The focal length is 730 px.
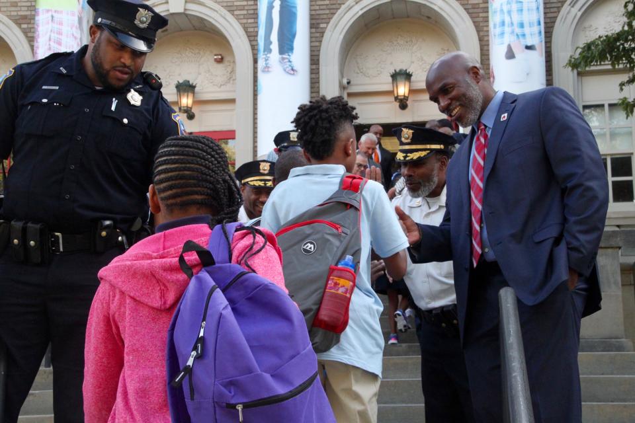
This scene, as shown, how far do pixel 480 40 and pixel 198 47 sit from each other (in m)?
5.97

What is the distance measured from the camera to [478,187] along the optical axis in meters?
3.50

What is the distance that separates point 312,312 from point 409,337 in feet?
15.8

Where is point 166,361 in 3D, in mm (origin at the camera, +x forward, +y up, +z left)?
(2008, -413, 416)

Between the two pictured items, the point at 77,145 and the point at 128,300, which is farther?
the point at 77,145

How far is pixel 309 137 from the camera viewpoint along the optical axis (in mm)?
3473

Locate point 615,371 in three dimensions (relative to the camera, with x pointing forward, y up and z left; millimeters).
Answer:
(6348, -1397, -2596)

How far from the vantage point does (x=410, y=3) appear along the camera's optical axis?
14.5 metres

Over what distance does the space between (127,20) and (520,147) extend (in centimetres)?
187

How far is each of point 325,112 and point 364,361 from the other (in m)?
1.18

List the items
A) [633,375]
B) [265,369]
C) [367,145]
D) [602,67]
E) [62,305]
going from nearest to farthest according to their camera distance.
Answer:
[265,369] < [62,305] < [633,375] < [367,145] < [602,67]

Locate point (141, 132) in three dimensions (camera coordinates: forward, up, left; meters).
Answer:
(3.42, 0.37, 0.82)

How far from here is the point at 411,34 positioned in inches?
598

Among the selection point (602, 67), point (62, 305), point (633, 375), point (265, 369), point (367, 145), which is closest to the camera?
point (265, 369)

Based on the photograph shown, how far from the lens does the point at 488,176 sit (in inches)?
133

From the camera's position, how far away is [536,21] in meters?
12.8

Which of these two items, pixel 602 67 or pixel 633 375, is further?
pixel 602 67

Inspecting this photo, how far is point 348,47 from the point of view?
15250 millimetres

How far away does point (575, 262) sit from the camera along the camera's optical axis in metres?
3.03

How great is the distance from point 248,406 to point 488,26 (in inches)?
525

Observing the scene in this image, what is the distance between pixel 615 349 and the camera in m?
6.89

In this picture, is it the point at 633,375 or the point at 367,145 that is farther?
the point at 367,145

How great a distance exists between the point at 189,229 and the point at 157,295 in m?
0.23
